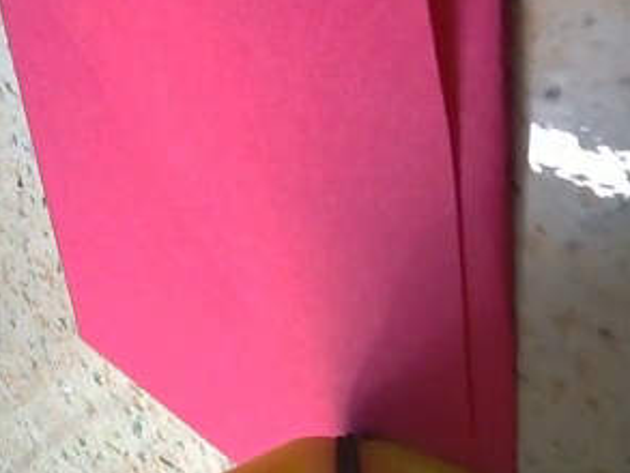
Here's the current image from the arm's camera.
| the point at (87, 340) depth beyond the point at (474, 317) (inches) | 3 |
| distance from the point at (564, 370) to the point at (140, 312) (inches) | 3 |
| estimated 3D distance, the point at (448, 76) to the point at (37, 168) (inches) | 4 |
| depth order the point at (140, 312) vs the point at (448, 76) - farther | point at (140, 312) |
| distance from the point at (474, 317) to the point at (87, 340) (inches) | 4 |
| the point at (37, 168) camera range (inches) | 5 |
| measured depth of the point at (213, 420) (inches) | 5 |
